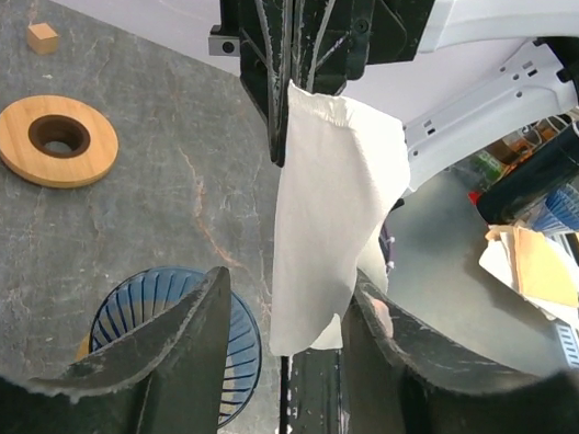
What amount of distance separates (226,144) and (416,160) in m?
0.275

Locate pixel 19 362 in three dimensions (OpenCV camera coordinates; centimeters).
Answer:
(-22.5, 12.1, 39.3)

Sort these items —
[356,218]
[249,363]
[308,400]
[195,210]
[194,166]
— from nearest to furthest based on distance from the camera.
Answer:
[356,218] < [249,363] < [308,400] < [195,210] < [194,166]

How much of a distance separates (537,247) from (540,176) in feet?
0.364

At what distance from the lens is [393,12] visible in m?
0.299

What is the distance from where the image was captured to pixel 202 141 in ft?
2.069

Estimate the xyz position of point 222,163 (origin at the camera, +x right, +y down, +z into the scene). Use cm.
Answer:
(-8.9, -7.0, 62.5)

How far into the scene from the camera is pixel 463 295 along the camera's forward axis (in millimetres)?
689

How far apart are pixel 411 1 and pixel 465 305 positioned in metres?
0.492

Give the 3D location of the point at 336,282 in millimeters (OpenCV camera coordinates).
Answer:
(14, 20, 144)

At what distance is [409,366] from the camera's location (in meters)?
0.071

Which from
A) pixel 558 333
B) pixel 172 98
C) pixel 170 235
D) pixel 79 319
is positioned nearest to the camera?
pixel 79 319

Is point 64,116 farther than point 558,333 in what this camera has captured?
No

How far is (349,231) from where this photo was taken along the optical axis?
137 millimetres

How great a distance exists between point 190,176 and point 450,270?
403 mm

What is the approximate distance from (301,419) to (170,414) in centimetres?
44.0

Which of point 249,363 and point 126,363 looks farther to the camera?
point 249,363

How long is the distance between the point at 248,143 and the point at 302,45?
1.634 feet

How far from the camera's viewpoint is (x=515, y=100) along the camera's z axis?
0.435 meters

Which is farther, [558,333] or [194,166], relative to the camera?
[558,333]

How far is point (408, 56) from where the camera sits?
0.335 meters

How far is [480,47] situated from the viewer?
749 mm

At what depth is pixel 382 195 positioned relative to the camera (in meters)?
0.130
